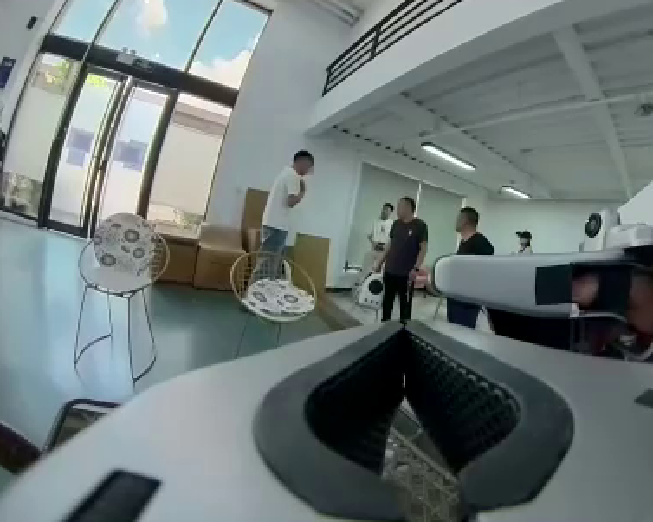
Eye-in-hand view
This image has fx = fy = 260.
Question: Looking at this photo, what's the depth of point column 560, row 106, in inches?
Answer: 59.1 in

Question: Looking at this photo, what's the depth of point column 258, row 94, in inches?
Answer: 137.8 in

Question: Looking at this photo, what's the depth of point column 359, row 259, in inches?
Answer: 193.2 in

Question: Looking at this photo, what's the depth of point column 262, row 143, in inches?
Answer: 146.2 in

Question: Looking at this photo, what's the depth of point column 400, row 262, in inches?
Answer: 116.7 in

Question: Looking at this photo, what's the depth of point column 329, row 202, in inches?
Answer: 172.1 in

